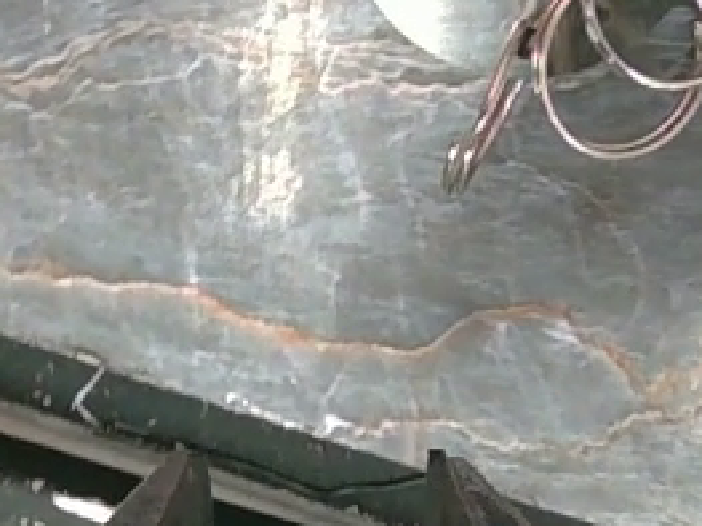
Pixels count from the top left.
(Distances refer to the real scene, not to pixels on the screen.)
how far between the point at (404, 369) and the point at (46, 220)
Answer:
Around 2.4in.
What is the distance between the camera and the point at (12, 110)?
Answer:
About 6.9in.
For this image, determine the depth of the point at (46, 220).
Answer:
Roughly 7.1in.
